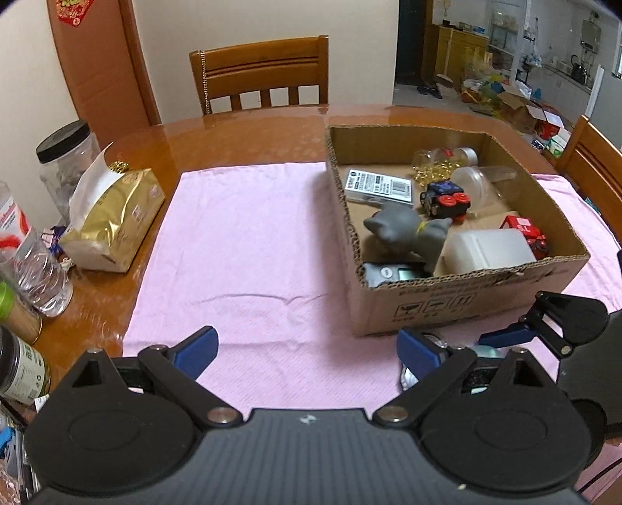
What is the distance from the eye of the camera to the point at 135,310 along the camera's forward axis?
0.854 feet

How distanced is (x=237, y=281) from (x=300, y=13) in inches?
77.34

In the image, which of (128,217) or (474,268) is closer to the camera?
(474,268)

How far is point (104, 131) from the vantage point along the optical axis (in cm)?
124.1

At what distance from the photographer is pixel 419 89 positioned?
2.873 m

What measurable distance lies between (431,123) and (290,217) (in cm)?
40.5

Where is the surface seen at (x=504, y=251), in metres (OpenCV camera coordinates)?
(0.179, -0.009, 0.220)

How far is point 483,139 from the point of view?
1.148ft

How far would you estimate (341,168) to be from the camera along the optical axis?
37.7 cm

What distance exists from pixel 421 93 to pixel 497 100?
3.042 feet

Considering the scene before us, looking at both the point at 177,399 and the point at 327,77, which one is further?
the point at 327,77

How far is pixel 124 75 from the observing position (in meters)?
1.331

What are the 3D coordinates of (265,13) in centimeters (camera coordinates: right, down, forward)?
(-27.3, -161.4, 135.4)

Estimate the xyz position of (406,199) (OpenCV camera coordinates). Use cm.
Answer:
(11.3, -7.1, 31.3)

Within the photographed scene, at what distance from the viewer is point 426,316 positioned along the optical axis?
8.59 inches

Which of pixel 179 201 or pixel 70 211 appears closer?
pixel 70 211

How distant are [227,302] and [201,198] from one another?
0.570 ft

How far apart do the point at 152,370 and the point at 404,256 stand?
0.778ft

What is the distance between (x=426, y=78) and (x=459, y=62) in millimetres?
544

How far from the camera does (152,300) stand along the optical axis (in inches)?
10.59

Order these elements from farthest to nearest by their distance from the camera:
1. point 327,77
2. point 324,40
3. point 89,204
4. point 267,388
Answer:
point 327,77 → point 324,40 → point 89,204 → point 267,388

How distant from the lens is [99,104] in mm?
1146

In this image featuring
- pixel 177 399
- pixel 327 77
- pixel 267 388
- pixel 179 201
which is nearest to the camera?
pixel 177 399
